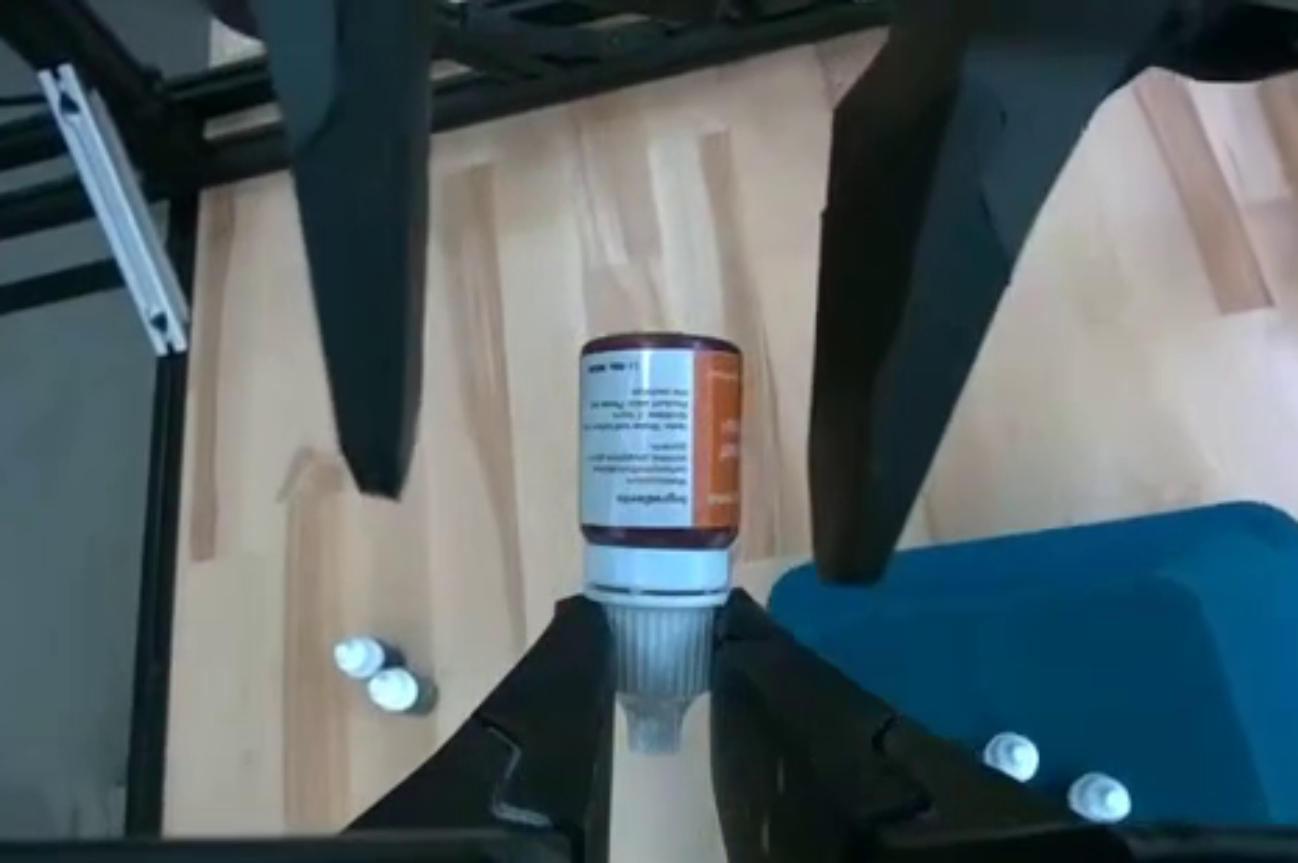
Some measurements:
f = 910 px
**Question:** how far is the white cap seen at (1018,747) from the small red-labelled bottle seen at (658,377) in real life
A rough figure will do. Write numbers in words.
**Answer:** Twenty-nine centimetres.

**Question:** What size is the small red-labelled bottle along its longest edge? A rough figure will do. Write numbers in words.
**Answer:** Five centimetres.

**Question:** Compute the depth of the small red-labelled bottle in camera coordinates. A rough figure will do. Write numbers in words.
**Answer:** Ten centimetres.

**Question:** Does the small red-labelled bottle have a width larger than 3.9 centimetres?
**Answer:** No.

